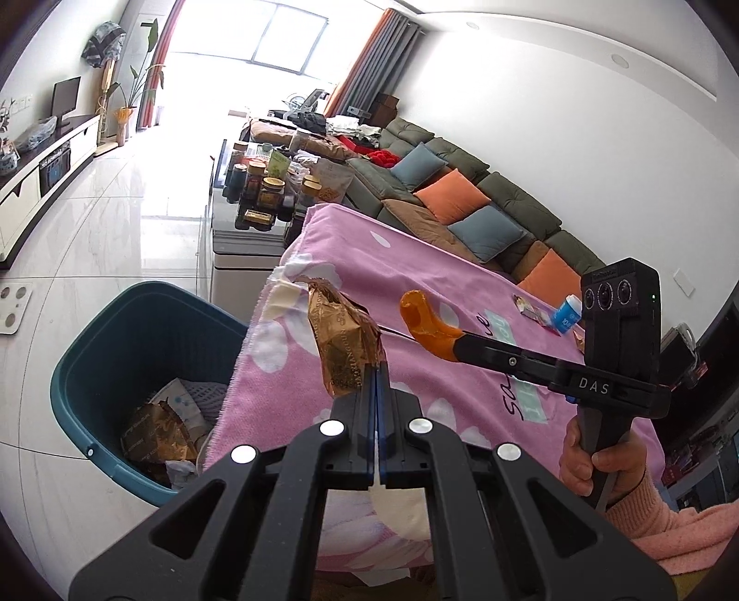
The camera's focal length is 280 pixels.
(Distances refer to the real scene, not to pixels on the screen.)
[INFO] point (341, 397) to point (190, 356) dist: 26.7 cm
[INFO] more distant: point (403, 432) or point (516, 435): Point (516, 435)
[INFO] point (516, 435) distance from point (337, 442): 25.2 cm
[INFO] 3D distance between point (403, 432) and point (171, 241): 158.7 cm
[INFO] point (337, 442) depth estimate: 7.1 cm
[INFO] camera distance point (190, 356) minus point (341, 397): 17.7 cm
[INFO] point (175, 409) camera distance: 26.4 cm
